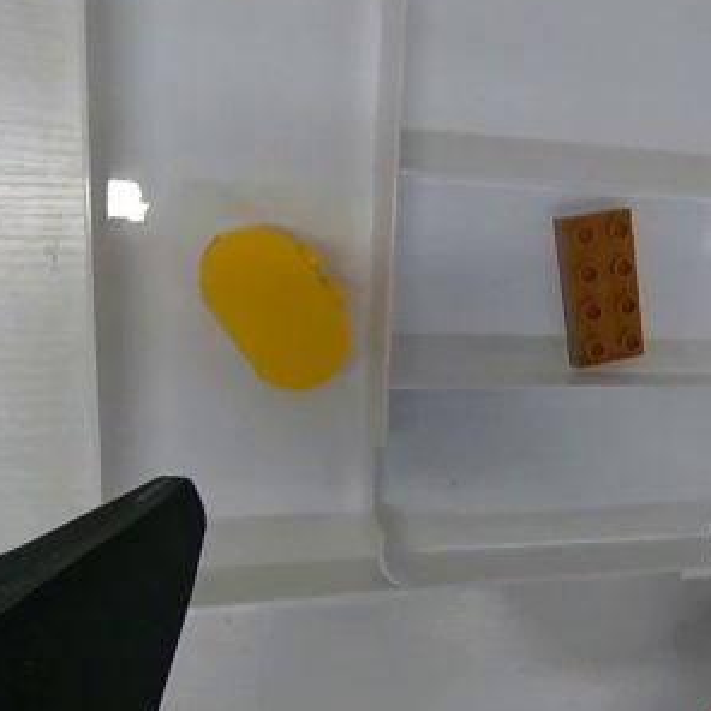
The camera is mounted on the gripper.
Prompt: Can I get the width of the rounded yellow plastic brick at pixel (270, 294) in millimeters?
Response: 39 millimeters

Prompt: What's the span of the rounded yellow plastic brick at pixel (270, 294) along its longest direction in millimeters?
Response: 62 millimeters

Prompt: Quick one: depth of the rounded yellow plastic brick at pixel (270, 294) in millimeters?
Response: 337 millimeters

